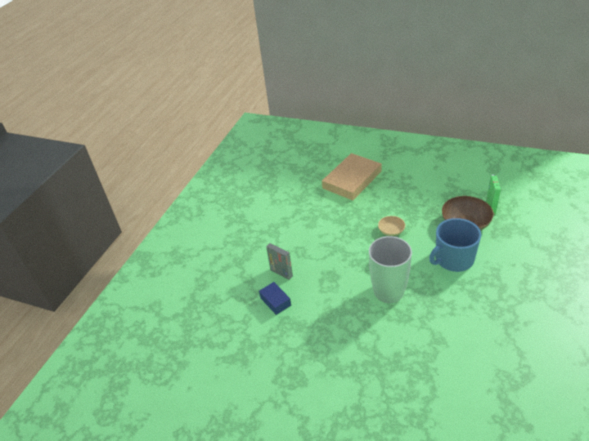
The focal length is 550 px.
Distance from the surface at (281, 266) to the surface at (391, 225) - 27.7 centimetres
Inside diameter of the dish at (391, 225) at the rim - 5.7 centimetres
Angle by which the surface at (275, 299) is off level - 1°
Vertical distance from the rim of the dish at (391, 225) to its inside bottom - 1.3 centimetres
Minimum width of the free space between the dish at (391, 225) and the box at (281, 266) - 22.2 centimetres
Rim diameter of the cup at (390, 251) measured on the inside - 7.4 centimetres
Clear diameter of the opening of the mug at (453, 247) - 8.0 centimetres
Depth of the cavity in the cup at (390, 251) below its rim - 11.4 centimetres
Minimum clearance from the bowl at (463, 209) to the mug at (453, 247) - 1.3 centimetres
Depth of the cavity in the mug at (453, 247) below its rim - 6.8 centimetres
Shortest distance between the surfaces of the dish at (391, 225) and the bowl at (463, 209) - 8.2 centimetres
